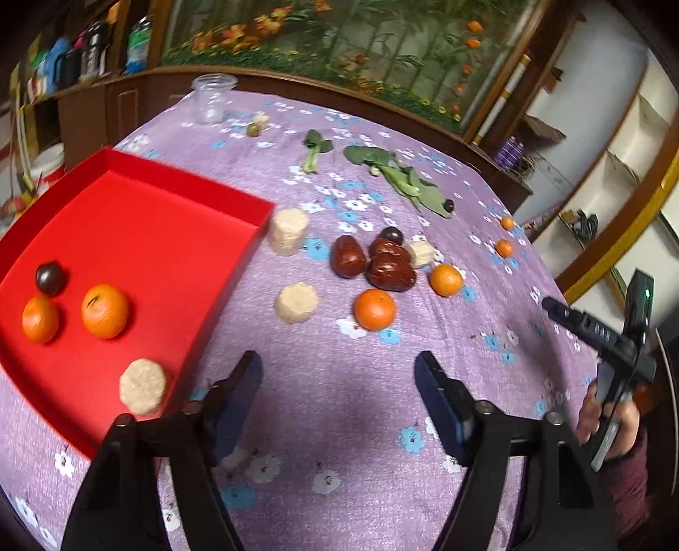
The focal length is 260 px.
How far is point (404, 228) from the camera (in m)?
0.327
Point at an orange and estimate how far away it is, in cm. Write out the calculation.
Position in the image: (373, 307)
Edges: (359, 295), (389, 325)
Size in the image = √((389 − 359)² + (325 − 295)²) = 42 px
Real size ≈ 3.4 cm
Depth = focal length × real size ÷ size in the image = 260 × 3.4 ÷ 42 = 21.0 cm
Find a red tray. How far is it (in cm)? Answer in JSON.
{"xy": [170, 236], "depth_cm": 19.2}
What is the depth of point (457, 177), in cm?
59.0
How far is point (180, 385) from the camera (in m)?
0.117
